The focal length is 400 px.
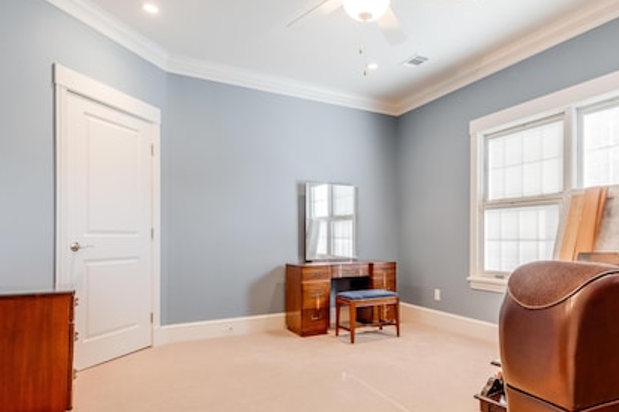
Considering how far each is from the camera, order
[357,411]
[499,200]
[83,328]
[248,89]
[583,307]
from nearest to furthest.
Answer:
[583,307] → [357,411] → [83,328] → [499,200] → [248,89]

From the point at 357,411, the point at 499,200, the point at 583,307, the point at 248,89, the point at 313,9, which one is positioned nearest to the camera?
the point at 583,307

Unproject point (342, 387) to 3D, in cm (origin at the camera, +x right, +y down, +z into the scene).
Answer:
(24, 128, 267)

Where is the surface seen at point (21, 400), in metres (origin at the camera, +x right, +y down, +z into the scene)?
(-1.52, 1.05, 2.21)

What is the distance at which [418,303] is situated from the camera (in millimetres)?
4732

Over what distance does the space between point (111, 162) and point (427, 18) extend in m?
2.87

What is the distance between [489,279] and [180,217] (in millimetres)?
3174

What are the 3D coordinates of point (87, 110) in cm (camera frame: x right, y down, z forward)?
(-170, -72, 340)

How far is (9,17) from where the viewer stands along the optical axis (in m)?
2.92

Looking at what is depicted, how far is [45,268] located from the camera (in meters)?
3.01

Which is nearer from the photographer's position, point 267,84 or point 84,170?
point 84,170

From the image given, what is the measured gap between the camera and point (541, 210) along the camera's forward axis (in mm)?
3459

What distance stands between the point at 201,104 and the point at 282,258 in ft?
6.03

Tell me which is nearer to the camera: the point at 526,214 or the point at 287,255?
the point at 526,214

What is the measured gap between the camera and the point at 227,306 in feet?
14.0

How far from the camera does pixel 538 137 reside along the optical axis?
3519mm

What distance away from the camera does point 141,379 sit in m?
2.96

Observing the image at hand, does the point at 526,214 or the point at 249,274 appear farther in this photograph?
the point at 249,274

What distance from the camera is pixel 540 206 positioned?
3466mm

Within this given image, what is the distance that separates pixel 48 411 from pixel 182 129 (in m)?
2.77

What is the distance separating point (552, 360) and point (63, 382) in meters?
2.54

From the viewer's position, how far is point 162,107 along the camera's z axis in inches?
165

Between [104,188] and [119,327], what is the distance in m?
1.19
